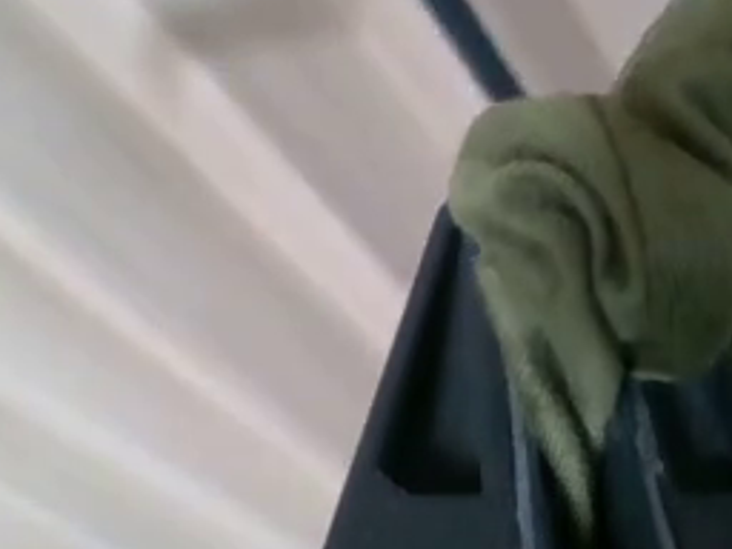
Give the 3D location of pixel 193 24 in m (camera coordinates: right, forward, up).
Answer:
(-0.129, 0.724, 0.191)

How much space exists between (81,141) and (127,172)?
49 millimetres

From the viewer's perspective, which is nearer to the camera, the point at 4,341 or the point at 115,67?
the point at 115,67

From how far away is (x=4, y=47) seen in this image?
2.500 feet

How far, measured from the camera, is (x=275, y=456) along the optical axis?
1143 millimetres

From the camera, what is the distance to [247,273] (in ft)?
3.131

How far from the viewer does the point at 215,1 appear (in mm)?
718

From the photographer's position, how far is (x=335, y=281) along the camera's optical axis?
95.5 centimetres

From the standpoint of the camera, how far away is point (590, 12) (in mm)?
735

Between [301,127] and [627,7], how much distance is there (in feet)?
0.939

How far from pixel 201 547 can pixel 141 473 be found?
0.198 m

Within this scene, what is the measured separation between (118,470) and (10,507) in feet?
0.540

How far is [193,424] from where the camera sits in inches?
43.09

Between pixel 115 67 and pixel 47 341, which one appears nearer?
pixel 115 67

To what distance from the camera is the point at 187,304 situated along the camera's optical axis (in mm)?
957

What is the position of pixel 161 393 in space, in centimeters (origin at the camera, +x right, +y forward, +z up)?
(-21.9, 105.5, -12.8)

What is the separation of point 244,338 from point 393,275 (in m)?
0.194

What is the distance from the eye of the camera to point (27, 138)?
817mm

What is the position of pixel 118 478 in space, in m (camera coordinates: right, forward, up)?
(-0.293, 1.170, -0.245)

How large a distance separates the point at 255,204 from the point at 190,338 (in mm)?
186
